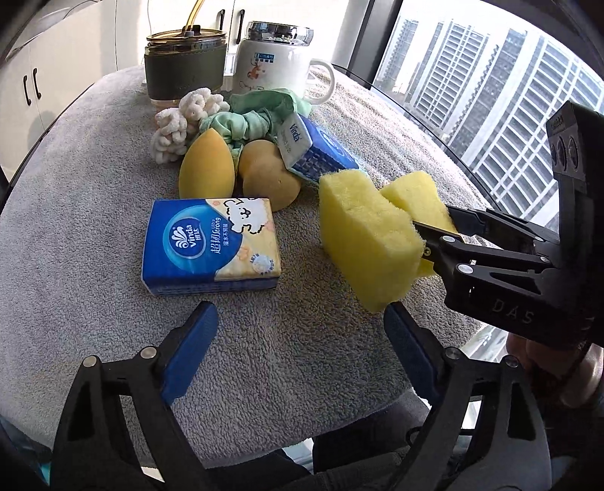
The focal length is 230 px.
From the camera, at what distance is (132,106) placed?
24.1 centimetres

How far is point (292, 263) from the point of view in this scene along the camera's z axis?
5.96 inches

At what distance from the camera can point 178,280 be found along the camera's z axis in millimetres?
109

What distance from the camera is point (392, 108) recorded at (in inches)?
15.07

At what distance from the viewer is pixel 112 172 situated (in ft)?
0.54

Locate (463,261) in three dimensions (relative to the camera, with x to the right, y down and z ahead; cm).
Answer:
(7.8, 0.9, 9.2)

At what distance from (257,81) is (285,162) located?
139 millimetres

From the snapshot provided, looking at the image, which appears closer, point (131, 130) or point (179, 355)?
point (179, 355)

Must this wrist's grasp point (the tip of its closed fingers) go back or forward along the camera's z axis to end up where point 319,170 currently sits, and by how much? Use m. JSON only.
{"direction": "forward", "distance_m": 0.021}

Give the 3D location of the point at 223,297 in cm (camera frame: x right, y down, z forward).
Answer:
(-4.6, 3.3, 13.1)

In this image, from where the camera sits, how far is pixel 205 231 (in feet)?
0.40

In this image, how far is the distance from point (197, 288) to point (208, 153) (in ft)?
0.28

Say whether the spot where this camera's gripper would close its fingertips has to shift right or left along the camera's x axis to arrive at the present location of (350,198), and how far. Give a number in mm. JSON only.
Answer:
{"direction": "right", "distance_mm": 25}

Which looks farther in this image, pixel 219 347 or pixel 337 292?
pixel 337 292

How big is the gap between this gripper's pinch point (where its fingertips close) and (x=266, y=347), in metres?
0.03

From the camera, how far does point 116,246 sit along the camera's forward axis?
129 millimetres

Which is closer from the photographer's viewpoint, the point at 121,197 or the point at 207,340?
the point at 207,340

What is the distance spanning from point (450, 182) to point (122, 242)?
367 mm

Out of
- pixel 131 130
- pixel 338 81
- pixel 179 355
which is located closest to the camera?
pixel 179 355

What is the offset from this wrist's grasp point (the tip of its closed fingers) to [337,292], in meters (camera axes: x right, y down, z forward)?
(0.024, -0.002, 0.016)

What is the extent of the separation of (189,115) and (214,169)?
0.194 feet

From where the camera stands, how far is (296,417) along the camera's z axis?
9.8 centimetres

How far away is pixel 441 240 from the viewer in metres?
0.10

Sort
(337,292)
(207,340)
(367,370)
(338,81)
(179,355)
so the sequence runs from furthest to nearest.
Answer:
1. (338,81)
2. (337,292)
3. (367,370)
4. (207,340)
5. (179,355)

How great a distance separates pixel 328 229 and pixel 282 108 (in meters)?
0.11

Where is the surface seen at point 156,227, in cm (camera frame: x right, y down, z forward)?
(-8.2, -0.8, 11.5)
